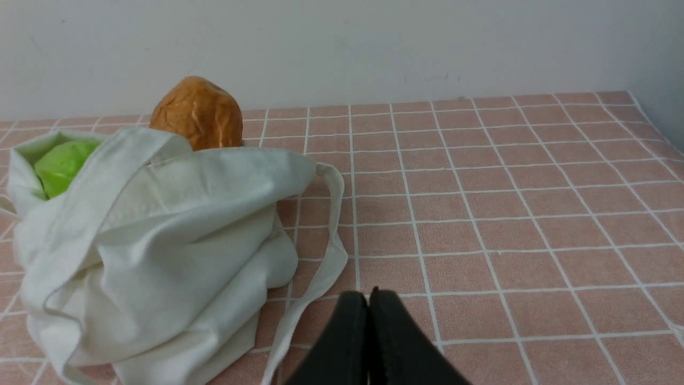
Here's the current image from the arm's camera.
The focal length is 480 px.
depth excess of the point at [603, 177] over the point at [180, 294] (centimeters) = 19.1
estimated depth of the point at [615, 54] (centimeters) = 54.9
the point at [133, 289] depth value (centimeters) = 23.2
the point at [436, 276] observed depth (centimeters) = 35.1
the point at [334, 50] depth (centimeters) = 52.4
